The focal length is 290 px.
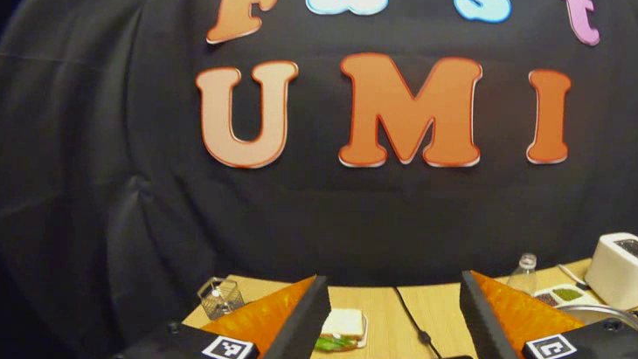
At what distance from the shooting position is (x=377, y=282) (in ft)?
2.159

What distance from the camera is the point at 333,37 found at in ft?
1.662

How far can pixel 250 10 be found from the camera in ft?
1.761

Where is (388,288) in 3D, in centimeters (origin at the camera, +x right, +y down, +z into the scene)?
(16.2, 32.6, 65.2)

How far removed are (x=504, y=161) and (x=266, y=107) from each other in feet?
1.743

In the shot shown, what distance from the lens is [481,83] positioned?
0.452 metres

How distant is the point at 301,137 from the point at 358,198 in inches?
7.51

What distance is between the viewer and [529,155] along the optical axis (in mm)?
467

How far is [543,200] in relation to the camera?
489 millimetres

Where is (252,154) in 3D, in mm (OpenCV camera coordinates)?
(-153, -61, 611)

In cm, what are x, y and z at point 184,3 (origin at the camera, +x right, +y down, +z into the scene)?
(-44.3, -54.4, 58.1)

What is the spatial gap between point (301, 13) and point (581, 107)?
708 millimetres

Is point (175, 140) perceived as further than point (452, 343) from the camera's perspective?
Yes

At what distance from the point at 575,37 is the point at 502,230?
1.934 feet

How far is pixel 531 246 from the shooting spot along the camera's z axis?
0.537 meters

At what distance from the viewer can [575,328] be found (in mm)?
52

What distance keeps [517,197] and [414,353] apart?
0.446m

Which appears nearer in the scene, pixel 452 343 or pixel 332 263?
pixel 452 343

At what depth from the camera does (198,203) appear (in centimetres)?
69.4

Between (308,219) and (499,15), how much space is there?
68.7 cm

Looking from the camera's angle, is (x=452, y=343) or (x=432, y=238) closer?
(x=452, y=343)
